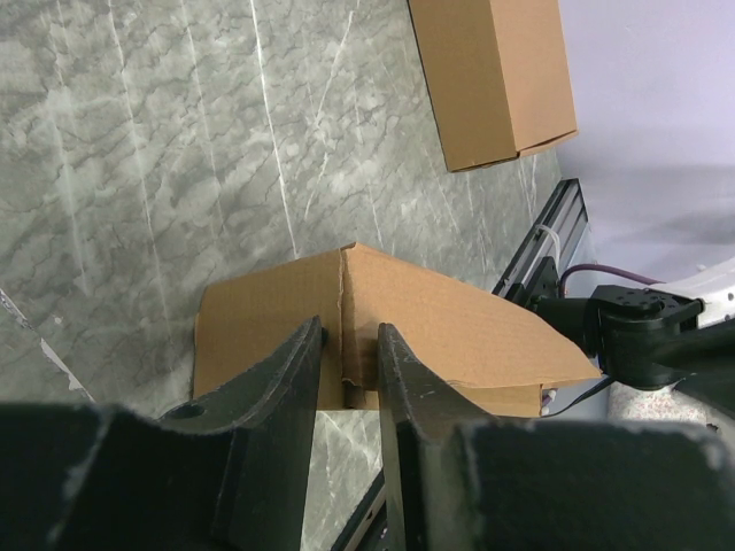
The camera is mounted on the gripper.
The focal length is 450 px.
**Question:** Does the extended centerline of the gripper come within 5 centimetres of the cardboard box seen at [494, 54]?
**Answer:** no

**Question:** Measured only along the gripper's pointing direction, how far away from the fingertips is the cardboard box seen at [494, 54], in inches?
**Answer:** 10.0 inches

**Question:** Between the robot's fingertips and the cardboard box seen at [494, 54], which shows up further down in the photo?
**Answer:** the robot's fingertips

